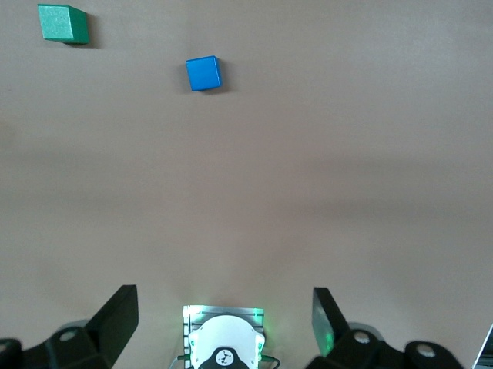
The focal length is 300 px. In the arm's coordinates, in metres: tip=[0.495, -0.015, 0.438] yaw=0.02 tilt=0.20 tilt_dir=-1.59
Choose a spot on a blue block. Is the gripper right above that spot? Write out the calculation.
Blue block: pixel (204, 73)
Going straight down, the gripper lands at: (242, 145)
Offset right in the image ≈ -0.060 m
Offset up in the image ≈ 0.131 m
Image right, in the arm's axes = (cos(yaw), sin(yaw)) = (cos(0.02), sin(0.02)) = (1.000, 0.020)
Image up, in the arm's axes = (-sin(yaw), cos(yaw)) = (-0.020, 1.000)
Move = offset right · image right + offset up · image up = -0.060 · (1.000, 0.020) + 0.131 · (-0.020, 1.000) = (-0.063, 0.130) m
New position = tip + move = (0.495, -0.015) + (-0.063, 0.130) = (0.432, 0.115) m
Length of the move = √((-0.063)² + 0.130²) = 0.144 m
Lined up (within 0.02 m)? 0.144 ≥ 0.02, so no
